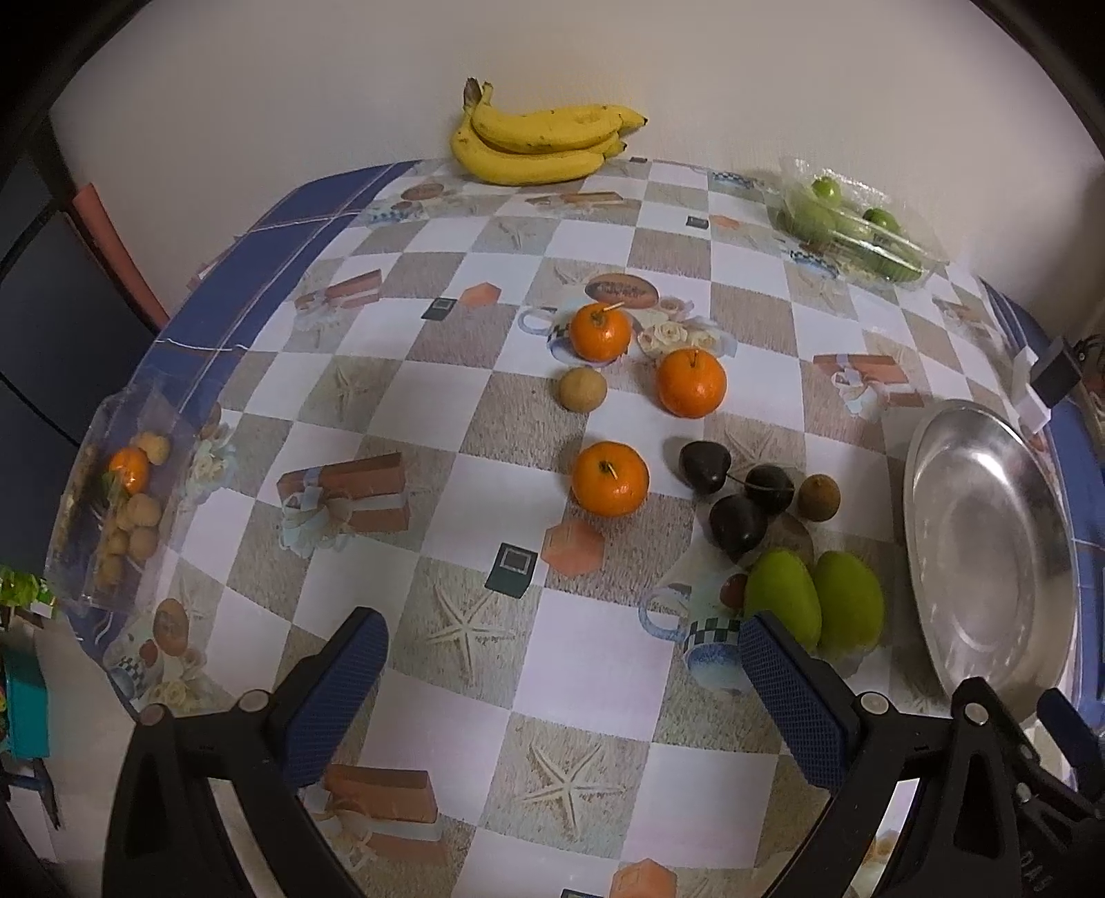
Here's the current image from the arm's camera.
A robot computes the horizontal offset from the smaller orange at (600, 331) to the green fruit at (780, 584) in image pixels, with x increasing rightward. Is that offset negative or positive?
=> positive
Explaining to a person looking back at the camera: is the green fruit at (780, 584) on their left or right relative to the large orange at (608, 475)?
=> left
